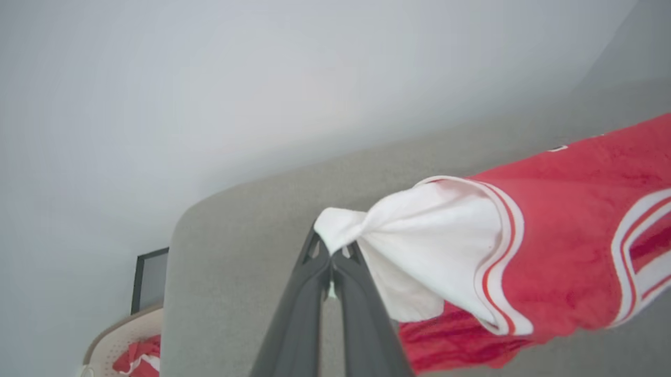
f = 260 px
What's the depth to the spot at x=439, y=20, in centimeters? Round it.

38

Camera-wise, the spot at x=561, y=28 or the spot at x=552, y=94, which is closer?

spot at x=561, y=28

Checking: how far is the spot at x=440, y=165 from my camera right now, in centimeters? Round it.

44

